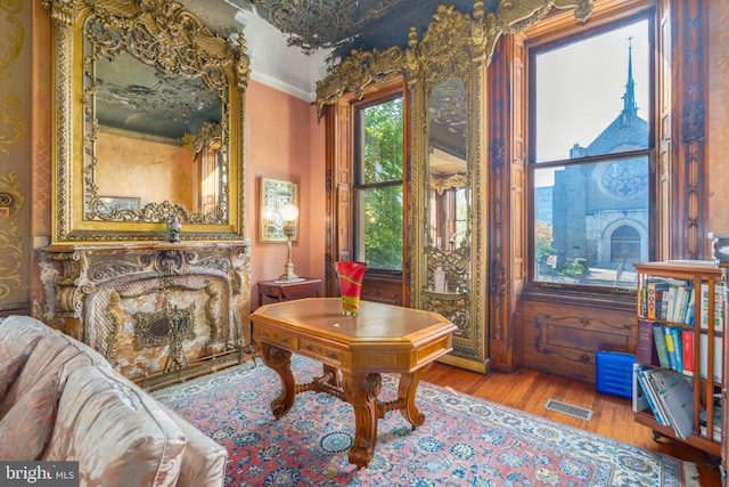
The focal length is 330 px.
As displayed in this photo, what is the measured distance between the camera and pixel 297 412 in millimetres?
2359

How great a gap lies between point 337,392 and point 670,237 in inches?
103

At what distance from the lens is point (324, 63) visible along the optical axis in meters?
4.32

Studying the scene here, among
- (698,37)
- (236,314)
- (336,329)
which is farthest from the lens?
(236,314)

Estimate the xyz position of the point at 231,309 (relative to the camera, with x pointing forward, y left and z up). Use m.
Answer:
(3.49, 1.42, -0.71)

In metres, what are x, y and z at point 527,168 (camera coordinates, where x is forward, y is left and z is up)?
(3.27, -1.64, 0.75)

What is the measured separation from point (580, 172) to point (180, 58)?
13.0ft

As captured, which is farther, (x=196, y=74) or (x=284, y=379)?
(x=196, y=74)

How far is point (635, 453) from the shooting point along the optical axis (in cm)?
190

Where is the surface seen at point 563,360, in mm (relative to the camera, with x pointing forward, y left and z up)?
(2986, -1818, -1073)

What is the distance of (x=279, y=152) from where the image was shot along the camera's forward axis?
4.25m

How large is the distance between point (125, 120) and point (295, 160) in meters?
1.96

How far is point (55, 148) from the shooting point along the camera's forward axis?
248 centimetres

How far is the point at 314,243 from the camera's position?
4.65 meters

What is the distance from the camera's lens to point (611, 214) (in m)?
2.87

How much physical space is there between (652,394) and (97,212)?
4167 millimetres

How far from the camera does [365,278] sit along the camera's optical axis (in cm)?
432

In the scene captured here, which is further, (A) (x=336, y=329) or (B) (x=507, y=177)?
(B) (x=507, y=177)

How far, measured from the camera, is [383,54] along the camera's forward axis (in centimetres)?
375

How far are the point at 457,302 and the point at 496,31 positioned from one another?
2.60m

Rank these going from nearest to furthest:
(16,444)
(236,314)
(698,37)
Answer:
(16,444)
(698,37)
(236,314)

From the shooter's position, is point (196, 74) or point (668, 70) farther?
point (196, 74)

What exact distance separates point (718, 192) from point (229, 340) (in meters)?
4.22
